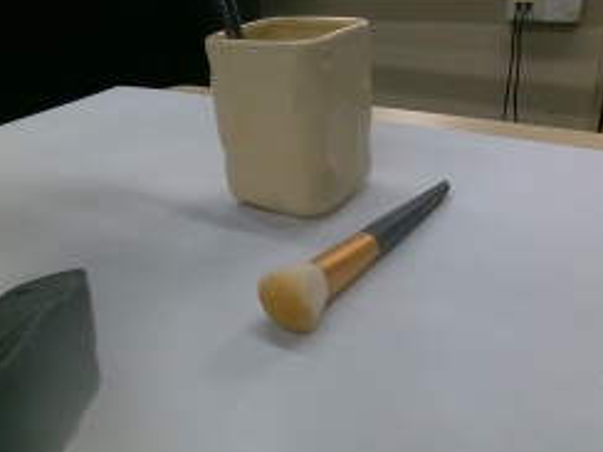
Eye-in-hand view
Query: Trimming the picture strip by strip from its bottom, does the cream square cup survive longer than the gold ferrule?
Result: Yes.
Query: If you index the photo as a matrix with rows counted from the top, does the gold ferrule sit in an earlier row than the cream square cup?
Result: No.
